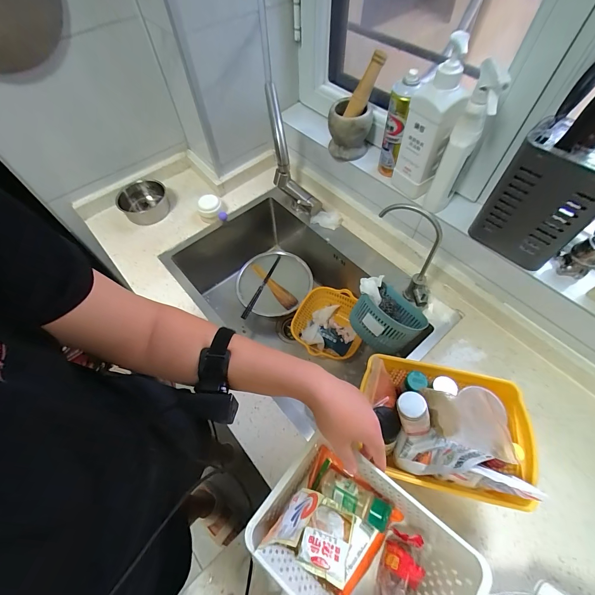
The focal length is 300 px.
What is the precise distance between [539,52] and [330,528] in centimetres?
79.0

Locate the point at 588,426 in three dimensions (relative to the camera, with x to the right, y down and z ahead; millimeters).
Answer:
(543, 241, 559)

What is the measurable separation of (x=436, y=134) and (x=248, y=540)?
0.711 metres

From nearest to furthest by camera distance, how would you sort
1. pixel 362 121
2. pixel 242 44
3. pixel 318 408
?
pixel 318 408
pixel 362 121
pixel 242 44

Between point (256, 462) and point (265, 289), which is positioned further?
point (265, 289)

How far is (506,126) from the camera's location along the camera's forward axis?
54.6 centimetres

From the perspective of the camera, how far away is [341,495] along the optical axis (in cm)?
46.9

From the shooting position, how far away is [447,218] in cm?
64.9

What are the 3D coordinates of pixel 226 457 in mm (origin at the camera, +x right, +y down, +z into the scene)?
(-266, 600, 1121)

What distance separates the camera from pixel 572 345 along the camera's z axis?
0.574m

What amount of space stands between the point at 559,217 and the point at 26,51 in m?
0.995

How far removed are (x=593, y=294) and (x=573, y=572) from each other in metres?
0.442

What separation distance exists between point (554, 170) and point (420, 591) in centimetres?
64.4

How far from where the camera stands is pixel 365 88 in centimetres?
68.2

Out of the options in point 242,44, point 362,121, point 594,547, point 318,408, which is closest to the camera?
point 318,408

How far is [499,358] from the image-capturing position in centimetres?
62.4

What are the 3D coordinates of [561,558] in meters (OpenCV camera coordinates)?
(0.409, 0.406, 0.465)

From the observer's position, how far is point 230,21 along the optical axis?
0.752m

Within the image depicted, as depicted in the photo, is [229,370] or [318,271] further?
[318,271]

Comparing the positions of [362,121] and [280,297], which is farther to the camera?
[280,297]

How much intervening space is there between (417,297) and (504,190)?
0.252 meters

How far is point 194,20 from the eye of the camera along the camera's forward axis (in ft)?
2.706

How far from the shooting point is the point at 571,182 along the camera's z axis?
1.416 feet
